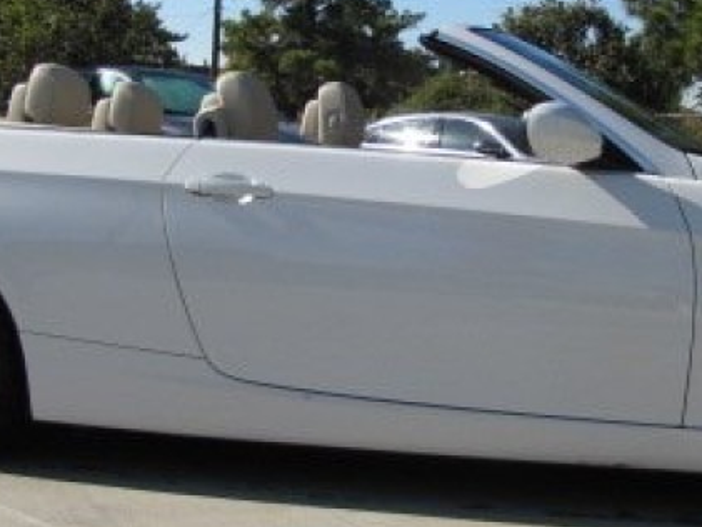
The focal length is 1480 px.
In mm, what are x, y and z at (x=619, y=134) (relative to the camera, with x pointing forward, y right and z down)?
(4662, 854, -410)

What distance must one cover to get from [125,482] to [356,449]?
78cm

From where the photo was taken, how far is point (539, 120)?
4582 millimetres

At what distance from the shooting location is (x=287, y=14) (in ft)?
146

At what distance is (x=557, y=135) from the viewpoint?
180 inches

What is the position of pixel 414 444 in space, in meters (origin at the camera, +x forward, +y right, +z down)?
(4.68, 0.20, 0.56)

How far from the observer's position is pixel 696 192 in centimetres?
453

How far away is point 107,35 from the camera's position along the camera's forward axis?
3208 cm

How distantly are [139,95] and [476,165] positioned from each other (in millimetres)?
1469

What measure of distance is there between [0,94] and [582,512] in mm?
23872

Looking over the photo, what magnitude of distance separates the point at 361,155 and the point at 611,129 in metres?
0.80

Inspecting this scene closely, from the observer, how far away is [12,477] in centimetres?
510

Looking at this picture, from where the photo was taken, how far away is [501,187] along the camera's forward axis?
4.61 meters

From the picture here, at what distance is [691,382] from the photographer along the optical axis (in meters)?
4.45

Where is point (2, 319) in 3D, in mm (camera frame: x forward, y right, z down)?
(5074, -1166, 184)

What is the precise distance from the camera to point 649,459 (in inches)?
178
